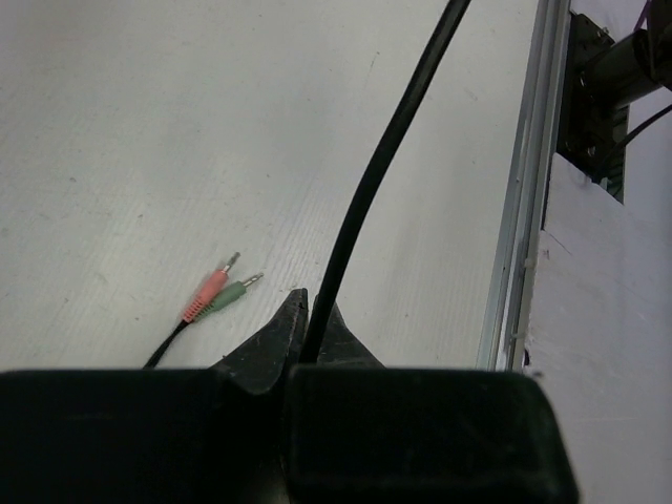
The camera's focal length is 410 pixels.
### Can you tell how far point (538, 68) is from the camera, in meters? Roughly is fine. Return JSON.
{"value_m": 0.43}

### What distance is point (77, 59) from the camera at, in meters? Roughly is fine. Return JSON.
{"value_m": 0.23}

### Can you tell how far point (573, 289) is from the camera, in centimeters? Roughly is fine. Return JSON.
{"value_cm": 37}

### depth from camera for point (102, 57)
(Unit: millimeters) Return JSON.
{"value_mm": 241}

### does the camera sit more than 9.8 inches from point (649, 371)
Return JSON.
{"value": true}

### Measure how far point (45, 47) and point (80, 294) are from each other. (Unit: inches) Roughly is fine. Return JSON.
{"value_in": 6}

